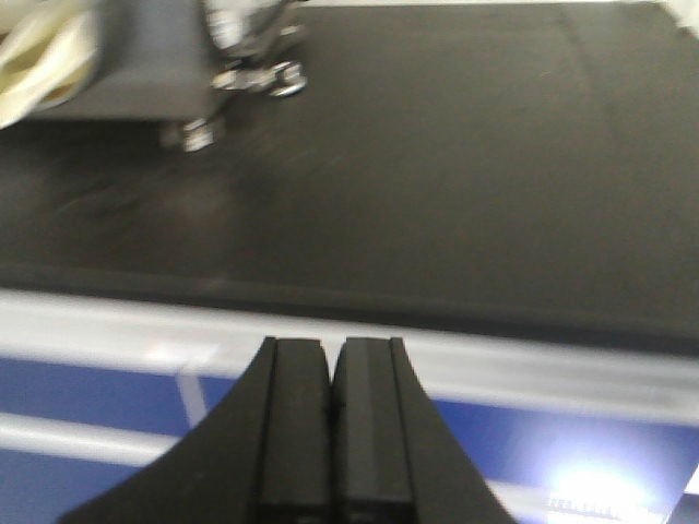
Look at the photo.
How far away from the viewer does point <596, 254> sit? Give it in metres. Format: JSON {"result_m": 0.355}
What is the Euclidean distance between point <504, 170> and point <378, 46>? Give it in metres. Format: JSON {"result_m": 0.304}
Is point <403, 419> farther from the camera than point <533, 333>? Format: JSON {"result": false}
